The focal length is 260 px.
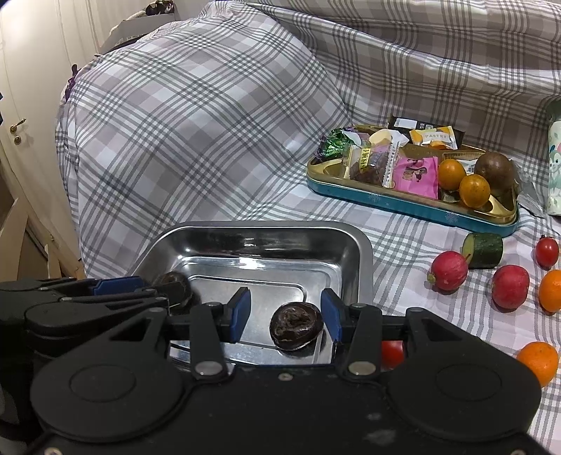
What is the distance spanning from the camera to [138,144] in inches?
11.41

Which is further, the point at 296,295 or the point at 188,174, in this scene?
the point at 188,174

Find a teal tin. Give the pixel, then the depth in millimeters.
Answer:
(403, 203), 285 millimeters

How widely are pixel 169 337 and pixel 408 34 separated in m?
0.521

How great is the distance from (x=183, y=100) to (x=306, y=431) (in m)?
0.389

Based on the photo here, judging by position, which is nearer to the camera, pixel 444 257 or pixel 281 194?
pixel 444 257

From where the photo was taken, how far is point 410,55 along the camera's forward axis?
0.306 m

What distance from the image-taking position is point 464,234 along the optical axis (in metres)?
0.245

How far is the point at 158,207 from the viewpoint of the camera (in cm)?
32.9

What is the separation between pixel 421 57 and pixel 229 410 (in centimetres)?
45.5

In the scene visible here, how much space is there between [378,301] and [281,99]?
1.115 feet

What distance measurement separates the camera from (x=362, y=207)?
0.323m

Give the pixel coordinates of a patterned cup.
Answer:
(554, 168)

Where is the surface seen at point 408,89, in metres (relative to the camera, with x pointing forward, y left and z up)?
(0.382, -0.215, 0.252)

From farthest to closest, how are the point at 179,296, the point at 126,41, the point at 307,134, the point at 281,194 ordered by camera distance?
the point at 126,41 → the point at 307,134 → the point at 281,194 → the point at 179,296

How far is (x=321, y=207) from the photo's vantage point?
337 millimetres

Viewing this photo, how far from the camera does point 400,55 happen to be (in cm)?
31.3

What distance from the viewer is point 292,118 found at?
0.407m

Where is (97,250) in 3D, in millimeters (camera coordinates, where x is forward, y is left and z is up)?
(277, 251, -27)
